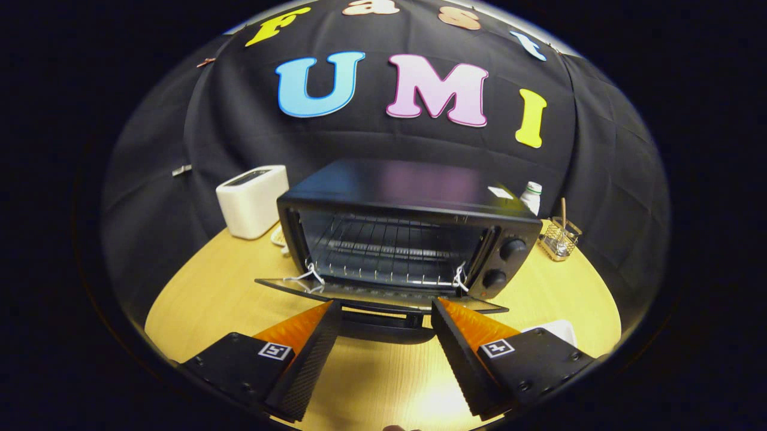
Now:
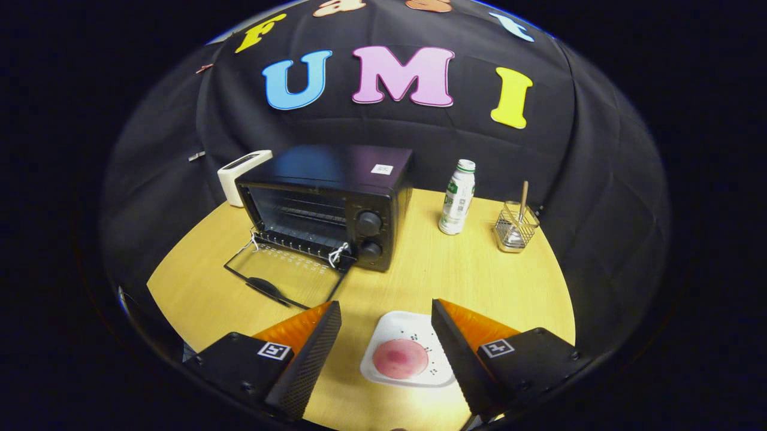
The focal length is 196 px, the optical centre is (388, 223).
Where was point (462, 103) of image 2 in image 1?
[492, 123]
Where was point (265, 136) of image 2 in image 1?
[272, 148]
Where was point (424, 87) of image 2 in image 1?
[461, 105]
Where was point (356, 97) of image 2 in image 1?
[391, 109]
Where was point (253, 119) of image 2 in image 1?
[257, 127]
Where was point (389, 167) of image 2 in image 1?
[503, 191]
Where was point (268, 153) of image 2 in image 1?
[283, 169]
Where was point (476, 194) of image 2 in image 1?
hidden
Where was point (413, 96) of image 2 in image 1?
[451, 113]
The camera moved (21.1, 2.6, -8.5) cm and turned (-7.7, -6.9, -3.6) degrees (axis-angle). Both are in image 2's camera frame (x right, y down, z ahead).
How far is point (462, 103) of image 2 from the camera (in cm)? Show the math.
Same point in image 1: (492, 123)
Lens distortion: too large to triangulate
Depth by eye ~ 54.2 cm
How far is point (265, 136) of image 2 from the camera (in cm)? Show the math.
Same point in image 1: (272, 148)
Lens distortion: too large to triangulate
Depth by eye ~ 66.2 cm
